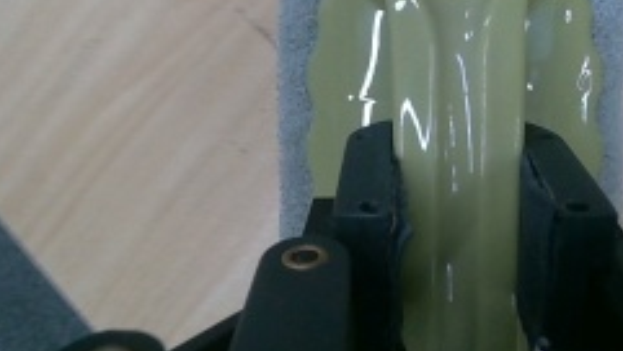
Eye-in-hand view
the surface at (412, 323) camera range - 3.5 inches
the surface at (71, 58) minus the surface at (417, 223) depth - 7.4 inches
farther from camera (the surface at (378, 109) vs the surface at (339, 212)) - the surface at (378, 109)
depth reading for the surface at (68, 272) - 10.6 inches
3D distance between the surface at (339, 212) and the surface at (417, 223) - 0.7 inches
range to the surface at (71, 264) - 10.6 inches
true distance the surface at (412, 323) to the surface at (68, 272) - 8.6 inches
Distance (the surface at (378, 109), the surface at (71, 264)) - 8.3 inches
